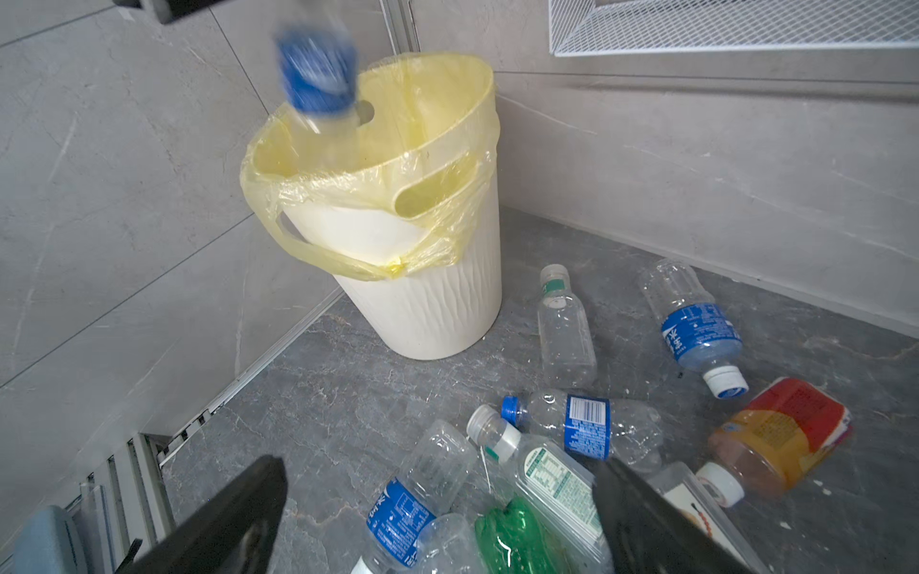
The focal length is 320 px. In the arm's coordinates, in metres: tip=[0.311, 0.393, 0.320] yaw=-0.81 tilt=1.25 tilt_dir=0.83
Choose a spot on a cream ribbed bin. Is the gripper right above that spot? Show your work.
Cream ribbed bin: at (432, 307)
Spot straight below the gripper: (504, 573)
Error right in the image ≈ -0.045 m
Error up in the image ≈ 0.221 m
Image right, in the arm's axes = (cos(yaw), sin(yaw)) = (cos(-0.81), sin(-0.81)) = (0.689, -0.724)
Image up, in the arm's axes = (-sin(yaw), cos(yaw)) = (0.724, 0.689)
Move = error right × image right + error up × image up = -0.045 × (0.689, -0.724) + 0.221 × (0.724, 0.689) = (0.129, 0.185) m
New position = tip + move = (0.311, 0.393) + (0.129, 0.185) = (0.440, 0.578) m
Length of the move = √(0.129² + 0.185²) = 0.226 m
Lined up (within 0.02 m)? 0.226 ≥ 0.02, so no
